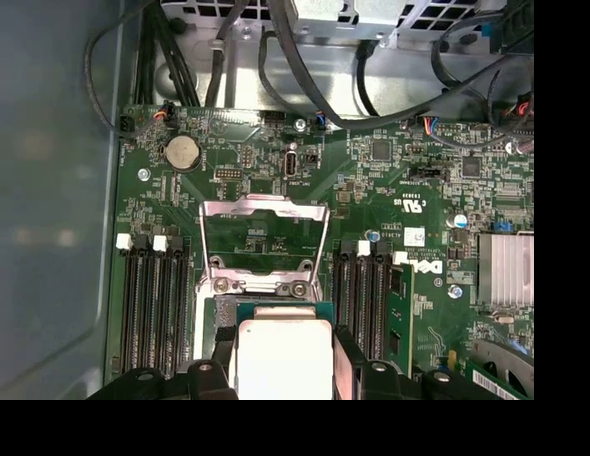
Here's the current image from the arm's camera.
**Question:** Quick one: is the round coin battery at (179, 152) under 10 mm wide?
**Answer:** No

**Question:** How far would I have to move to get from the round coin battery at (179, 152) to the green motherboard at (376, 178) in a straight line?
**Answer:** 122 mm

